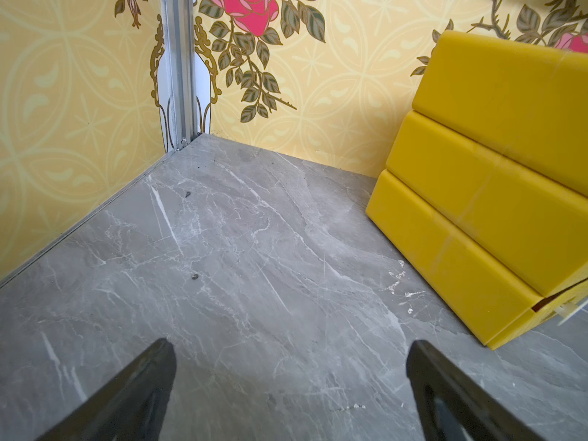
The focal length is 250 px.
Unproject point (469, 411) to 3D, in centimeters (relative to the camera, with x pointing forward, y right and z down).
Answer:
(6.6, 4.5, 4.6)

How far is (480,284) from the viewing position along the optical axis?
0.240 metres

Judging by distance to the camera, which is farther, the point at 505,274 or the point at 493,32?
the point at 493,32

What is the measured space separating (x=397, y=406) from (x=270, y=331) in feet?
0.369

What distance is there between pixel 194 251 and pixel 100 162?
204 millimetres

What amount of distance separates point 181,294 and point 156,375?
0.151 meters

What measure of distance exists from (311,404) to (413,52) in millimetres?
486

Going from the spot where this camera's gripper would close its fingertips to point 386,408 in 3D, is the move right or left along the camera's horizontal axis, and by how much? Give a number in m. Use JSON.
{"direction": "right", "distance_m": 0.073}

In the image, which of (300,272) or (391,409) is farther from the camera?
(300,272)

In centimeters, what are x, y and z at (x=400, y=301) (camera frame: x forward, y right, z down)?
(27.6, 11.6, 8.3)

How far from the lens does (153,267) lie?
0.243m

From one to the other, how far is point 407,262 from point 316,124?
0.988 ft

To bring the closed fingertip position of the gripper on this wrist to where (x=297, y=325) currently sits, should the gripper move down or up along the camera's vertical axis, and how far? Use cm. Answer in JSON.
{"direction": "down", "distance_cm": 4.3}

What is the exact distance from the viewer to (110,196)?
36.8cm

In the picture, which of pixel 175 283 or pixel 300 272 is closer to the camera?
pixel 175 283

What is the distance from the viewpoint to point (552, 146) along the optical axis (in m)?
0.187

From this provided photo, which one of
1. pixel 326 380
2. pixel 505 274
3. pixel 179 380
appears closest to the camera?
pixel 179 380

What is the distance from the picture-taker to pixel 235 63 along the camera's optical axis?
1.468ft

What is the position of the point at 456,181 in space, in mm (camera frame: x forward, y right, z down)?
(250, 162, -37)

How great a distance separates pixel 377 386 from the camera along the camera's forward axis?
0.676 ft

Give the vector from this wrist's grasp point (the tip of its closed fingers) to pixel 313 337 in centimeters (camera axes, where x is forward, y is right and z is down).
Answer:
(12.9, 2.0, 5.0)

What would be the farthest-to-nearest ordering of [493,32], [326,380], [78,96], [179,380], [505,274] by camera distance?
[493,32]
[78,96]
[505,274]
[326,380]
[179,380]

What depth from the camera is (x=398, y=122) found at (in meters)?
0.470

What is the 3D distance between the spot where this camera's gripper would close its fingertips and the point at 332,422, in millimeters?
126

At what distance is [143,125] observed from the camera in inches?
15.81

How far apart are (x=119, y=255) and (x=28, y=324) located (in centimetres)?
7.9

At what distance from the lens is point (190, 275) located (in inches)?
9.68
